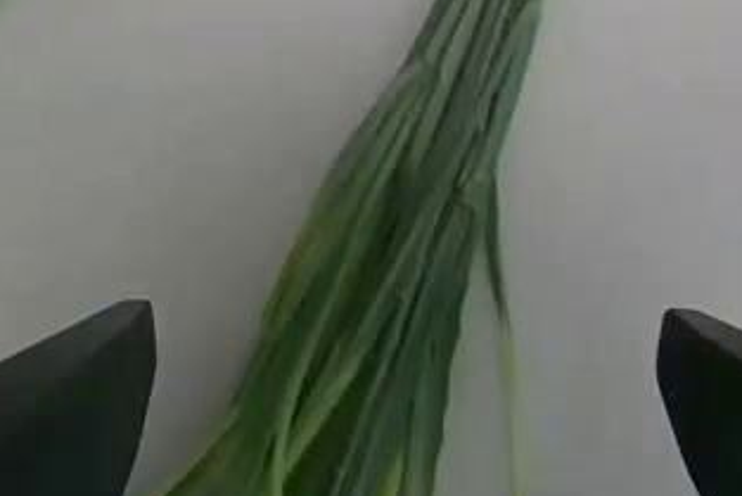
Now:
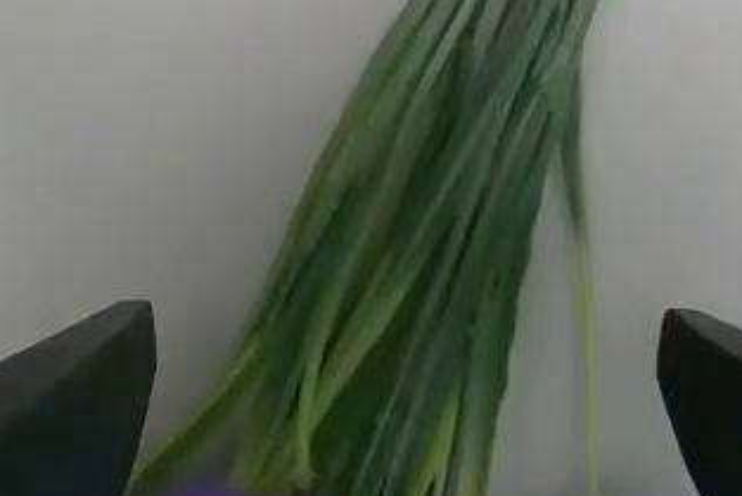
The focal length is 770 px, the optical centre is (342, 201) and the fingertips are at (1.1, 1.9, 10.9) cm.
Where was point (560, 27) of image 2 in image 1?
[478, 151]
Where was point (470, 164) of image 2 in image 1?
[409, 259]
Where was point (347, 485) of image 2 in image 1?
out of view
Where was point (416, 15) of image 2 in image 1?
[362, 143]
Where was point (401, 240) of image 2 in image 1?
[354, 323]
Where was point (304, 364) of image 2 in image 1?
[276, 427]
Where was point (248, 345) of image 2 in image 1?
[228, 415]
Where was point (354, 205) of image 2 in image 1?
[317, 293]
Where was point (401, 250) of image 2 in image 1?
[355, 330]
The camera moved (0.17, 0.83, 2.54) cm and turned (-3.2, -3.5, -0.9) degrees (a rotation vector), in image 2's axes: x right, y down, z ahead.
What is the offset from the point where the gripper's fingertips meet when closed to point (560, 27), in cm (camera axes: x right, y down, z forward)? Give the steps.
In image 1: (478, 151)
Lens distortion: small
Corrected for the turn = (478, 151) rotated by (3.2, 3.5, 0.9) degrees = (529, 109)
Disparity in y = 109 - 27 = 82 px
Pixels from centre = 109 - 201 = -92 px
Depth = (focal length * move down - pixels from centre * move ahead) / disparity = (770 * 0.83 - (-92) * 2.54) / 82 = (639.1 - (-233.68)) / 82 = 872.78 / 82 = 10.6 cm
Right of the camera = (x - centre x) * depth / focal length = (560 - 342) * 10.6 / 770 = 3.0 cm
Down from the camera = (y - centre y) * depth / focal length = (27 - 201) * 10.6 / 770 = -2.4 cm
From the fingertips = (right, down, depth) - fingertips = (3.0, -2.4, 10.6) - (1.1, 1.9, 10.9) = (1.9, -4.3, -0.3) cm
Between the fingers? no
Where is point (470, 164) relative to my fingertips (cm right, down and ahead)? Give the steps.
In image 1: (409, 259)
Lens distortion: small
Corrected for the turn = (409, 259) rotated by (3.2, 3.5, 0.9) degrees = (456, 218)
Disparity in y = 218 - 164 = 54 px
Pixels from centre = 218 - 201 = 17 px
Depth = (focal length * move down - pixels from centre * move ahead) / disparity = (770 * 0.83 - 17 * 2.54) / 54 = (639.1 - 43.18) / 54 = 595.92 / 54 = 11.0 cm
Right of the camera = (x - centre x) * depth / focal length = (470 - 342) * 11.0 / 770 = 1.8 cm
Down from the camera = (y - centre y) * depth / focal length = (164 - 201) * 11.0 / 770 = -0.5 cm
From the fingertips = (right, down, depth) - fingertips = (1.8, -0.5, 11.0) - (1.1, 1.9, 10.9) = (0.7, -2.4, 0.1) cm
Between the fingers? no
